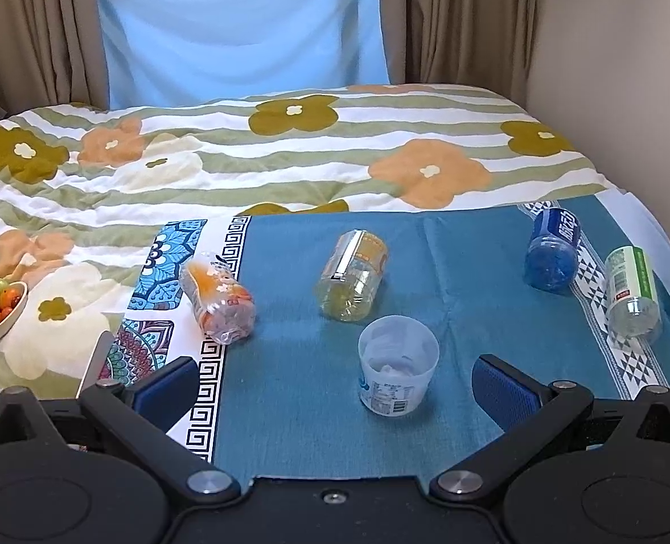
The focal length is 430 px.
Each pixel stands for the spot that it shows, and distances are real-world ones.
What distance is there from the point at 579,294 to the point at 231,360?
399mm

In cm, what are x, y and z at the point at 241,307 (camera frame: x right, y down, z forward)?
(-8.9, 3.4, 39.7)

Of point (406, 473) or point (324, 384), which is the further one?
point (324, 384)

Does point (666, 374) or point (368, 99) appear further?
point (368, 99)

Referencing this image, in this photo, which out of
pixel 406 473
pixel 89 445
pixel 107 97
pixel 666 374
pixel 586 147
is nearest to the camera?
pixel 89 445

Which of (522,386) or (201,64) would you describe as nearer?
(522,386)

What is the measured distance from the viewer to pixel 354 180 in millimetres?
971

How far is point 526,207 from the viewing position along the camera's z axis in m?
0.584

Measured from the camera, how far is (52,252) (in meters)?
0.835

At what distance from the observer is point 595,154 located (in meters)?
1.115

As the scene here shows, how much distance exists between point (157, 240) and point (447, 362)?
404mm

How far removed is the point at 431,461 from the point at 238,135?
3.392 feet

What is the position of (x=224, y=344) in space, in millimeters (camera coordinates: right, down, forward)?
(-110, 73, 410)

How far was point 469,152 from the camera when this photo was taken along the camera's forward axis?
1.035m

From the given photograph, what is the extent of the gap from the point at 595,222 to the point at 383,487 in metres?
0.619

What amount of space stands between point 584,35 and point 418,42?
0.655 m

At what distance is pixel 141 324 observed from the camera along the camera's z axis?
1.446ft

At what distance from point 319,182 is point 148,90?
106.7cm

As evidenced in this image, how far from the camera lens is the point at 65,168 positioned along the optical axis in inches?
41.99

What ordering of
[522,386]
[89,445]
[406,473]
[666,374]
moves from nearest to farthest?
[89,445], [522,386], [406,473], [666,374]

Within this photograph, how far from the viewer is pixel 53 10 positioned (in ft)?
3.485

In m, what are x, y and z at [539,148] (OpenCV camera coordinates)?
(0.556, -0.332, 1.023)

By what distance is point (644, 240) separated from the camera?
0.476 meters
